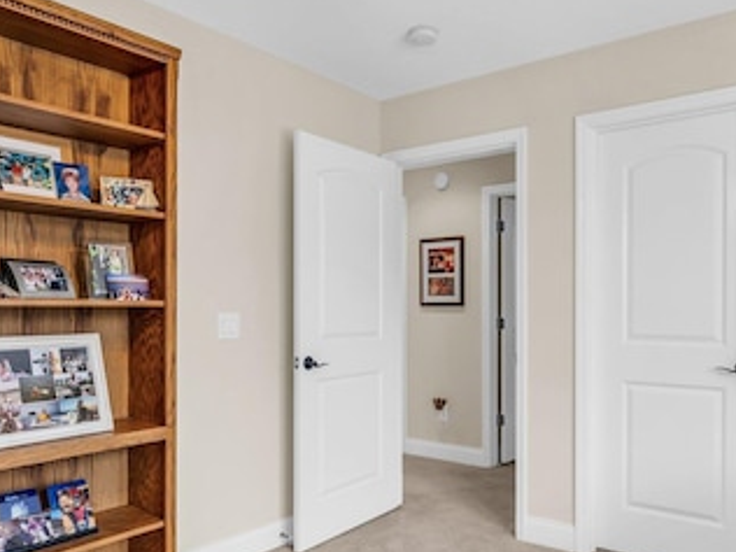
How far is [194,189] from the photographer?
2.89 m

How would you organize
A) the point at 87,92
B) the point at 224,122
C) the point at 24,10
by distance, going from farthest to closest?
1. the point at 224,122
2. the point at 87,92
3. the point at 24,10

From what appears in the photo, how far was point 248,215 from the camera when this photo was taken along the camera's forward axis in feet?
10.2

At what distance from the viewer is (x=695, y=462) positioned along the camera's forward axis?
9.03 feet

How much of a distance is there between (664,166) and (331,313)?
174 cm

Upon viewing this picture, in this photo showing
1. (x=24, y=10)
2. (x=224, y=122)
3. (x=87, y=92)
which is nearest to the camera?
(x=24, y=10)

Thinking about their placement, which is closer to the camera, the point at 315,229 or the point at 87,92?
the point at 87,92

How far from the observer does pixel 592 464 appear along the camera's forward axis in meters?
2.99

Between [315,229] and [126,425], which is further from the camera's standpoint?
[315,229]

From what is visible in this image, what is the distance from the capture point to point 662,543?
111 inches

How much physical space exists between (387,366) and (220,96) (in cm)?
166

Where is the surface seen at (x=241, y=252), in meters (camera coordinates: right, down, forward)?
(-0.59, -0.10, 3.07)

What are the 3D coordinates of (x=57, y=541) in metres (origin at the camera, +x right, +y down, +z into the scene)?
(-1.04, 0.90, 2.16)

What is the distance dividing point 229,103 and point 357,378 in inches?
59.4

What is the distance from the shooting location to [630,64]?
2.96 meters

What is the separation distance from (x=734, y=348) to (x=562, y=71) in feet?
5.07

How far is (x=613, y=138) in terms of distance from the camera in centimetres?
305

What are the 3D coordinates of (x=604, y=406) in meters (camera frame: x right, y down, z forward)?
(1.16, 0.64, 3.03)

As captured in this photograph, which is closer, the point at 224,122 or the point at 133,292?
the point at 133,292

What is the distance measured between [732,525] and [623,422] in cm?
62

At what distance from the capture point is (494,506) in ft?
12.2

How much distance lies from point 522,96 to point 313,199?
1197 millimetres

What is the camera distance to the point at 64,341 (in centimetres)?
230
